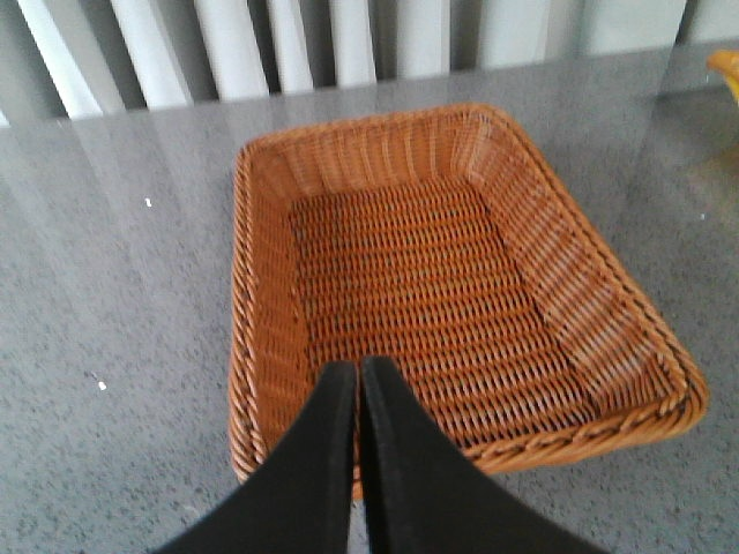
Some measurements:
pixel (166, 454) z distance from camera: 350 mm
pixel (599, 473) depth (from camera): 326 mm
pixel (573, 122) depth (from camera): 609 mm
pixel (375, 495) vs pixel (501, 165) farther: pixel (501, 165)
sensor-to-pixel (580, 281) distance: 375 mm
